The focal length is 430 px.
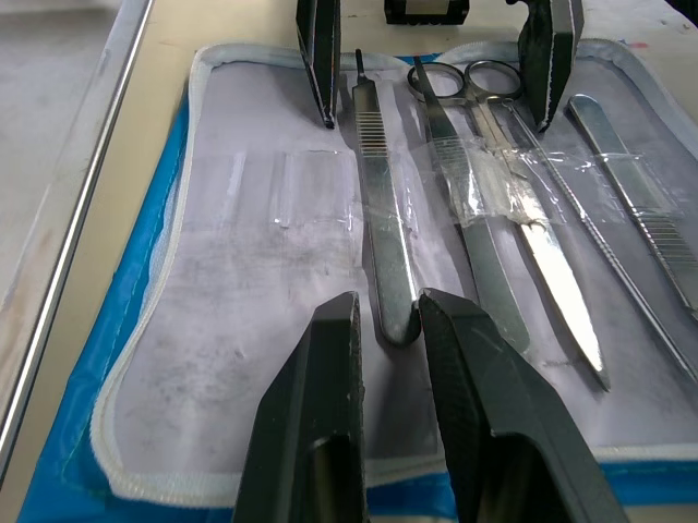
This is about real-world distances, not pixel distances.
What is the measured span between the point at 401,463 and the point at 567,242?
0.078m

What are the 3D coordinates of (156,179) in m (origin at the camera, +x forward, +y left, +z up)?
(0.130, 0.059, 0.025)

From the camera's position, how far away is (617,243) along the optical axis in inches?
4.69

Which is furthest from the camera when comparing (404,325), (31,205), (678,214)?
(31,205)

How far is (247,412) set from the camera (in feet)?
0.294

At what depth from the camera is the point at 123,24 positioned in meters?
0.187

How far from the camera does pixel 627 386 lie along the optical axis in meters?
0.097

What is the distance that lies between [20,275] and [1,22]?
211 mm

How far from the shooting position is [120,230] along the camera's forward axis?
0.128 m

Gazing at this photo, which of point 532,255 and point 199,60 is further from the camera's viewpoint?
point 199,60

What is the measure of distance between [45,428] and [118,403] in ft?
0.065

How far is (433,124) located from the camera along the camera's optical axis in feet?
0.478

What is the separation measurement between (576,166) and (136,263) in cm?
13.5

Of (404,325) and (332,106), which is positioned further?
(332,106)

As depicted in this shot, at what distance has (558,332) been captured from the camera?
10.5 cm

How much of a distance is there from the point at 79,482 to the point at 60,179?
0.092m

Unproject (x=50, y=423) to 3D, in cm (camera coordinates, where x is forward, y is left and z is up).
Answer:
(9.3, 6.6, -3.6)

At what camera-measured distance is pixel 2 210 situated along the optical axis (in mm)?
147

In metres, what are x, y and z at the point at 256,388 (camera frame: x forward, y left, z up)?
(0.093, 0.020, -0.028)

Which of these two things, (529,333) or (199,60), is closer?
(529,333)

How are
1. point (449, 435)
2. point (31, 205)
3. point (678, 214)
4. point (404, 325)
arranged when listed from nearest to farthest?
point (449, 435) → point (404, 325) → point (678, 214) → point (31, 205)

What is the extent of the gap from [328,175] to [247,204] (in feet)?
0.087

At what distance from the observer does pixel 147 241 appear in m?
0.115
